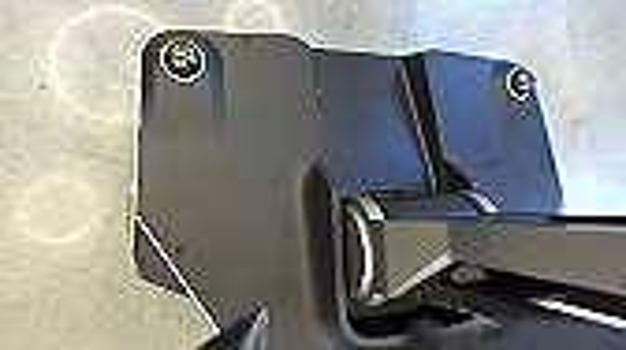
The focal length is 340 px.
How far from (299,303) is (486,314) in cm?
21.0

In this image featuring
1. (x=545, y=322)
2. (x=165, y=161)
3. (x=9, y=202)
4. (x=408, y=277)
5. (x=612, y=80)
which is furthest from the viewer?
(x=612, y=80)

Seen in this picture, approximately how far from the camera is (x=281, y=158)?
1.425ft

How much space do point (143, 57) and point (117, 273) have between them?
0.446 metres

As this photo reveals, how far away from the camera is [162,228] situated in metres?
0.387

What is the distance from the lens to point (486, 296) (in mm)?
262

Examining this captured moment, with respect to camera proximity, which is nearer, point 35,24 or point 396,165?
point 396,165

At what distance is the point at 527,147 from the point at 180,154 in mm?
548

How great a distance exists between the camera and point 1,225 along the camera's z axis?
2.016ft

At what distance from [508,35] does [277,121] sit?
910mm

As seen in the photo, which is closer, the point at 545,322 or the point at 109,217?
the point at 545,322

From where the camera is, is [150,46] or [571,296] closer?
[571,296]

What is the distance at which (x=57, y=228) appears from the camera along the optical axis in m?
0.637

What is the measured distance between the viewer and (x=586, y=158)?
3.443 ft

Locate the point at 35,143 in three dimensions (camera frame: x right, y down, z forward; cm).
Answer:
(-52.2, -6.0, 63.4)

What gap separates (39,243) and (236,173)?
0.481 metres

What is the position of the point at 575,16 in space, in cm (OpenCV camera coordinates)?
(84.8, -51.3, 109.0)

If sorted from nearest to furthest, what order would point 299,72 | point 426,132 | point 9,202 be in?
point 299,72
point 426,132
point 9,202

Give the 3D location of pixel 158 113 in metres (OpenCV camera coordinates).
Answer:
(-0.187, -0.075, 0.410)

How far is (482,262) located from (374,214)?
0.130 m

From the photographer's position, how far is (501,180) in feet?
1.768

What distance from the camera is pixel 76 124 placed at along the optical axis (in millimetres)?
653

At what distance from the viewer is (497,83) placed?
1.902 feet
